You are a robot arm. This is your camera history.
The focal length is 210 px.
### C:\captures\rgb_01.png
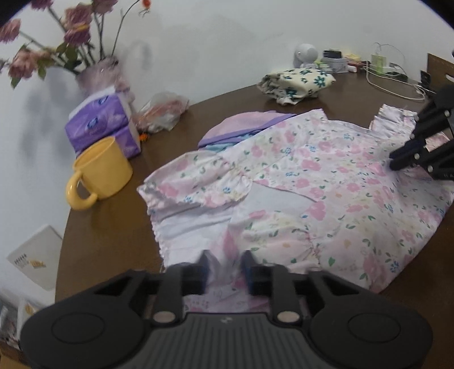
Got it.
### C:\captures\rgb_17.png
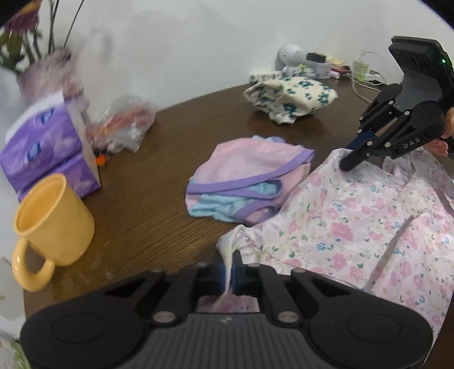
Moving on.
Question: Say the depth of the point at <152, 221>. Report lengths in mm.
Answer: ~242 millimetres

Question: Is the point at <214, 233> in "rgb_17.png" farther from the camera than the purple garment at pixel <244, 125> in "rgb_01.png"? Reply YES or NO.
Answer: NO

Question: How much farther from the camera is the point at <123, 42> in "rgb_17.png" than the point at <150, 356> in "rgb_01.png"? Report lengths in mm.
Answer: 288 millimetres

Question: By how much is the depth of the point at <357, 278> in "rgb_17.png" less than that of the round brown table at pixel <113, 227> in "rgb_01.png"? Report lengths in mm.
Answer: 99 millimetres

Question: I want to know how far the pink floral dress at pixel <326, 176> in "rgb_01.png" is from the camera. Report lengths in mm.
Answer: ~241 millimetres

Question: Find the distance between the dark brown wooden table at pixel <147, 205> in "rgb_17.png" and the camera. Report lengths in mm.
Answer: ~261 millimetres

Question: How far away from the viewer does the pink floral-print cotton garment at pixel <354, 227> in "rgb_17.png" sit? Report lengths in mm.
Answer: ~210 millimetres

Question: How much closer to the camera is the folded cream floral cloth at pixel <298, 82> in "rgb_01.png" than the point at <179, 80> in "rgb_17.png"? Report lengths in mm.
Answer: 84 millimetres

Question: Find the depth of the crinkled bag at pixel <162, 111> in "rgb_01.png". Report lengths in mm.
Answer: ~471 millimetres

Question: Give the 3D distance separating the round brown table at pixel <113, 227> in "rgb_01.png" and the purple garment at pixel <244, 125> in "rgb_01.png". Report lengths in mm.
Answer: ~253 millimetres

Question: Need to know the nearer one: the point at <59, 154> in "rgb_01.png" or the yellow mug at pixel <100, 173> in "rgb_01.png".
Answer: The yellow mug at pixel <100, 173> in "rgb_01.png"

